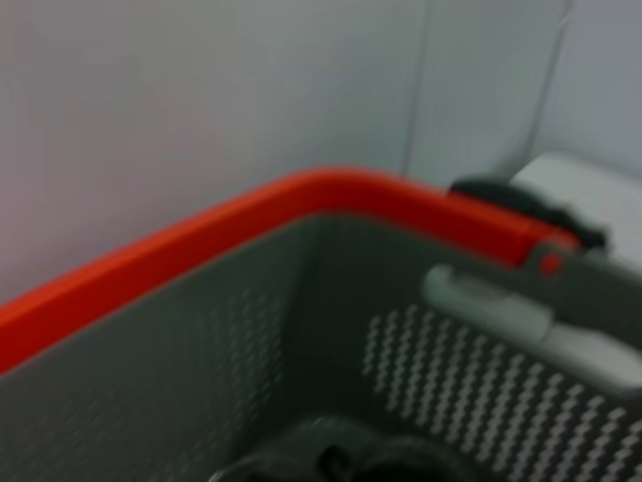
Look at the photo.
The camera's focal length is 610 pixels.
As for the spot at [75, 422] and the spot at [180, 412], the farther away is the spot at [180, 412].
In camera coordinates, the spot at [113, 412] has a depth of 28.2 centimeters.
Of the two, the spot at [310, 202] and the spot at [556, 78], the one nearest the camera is the spot at [310, 202].
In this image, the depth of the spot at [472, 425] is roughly 35.0 centimeters.
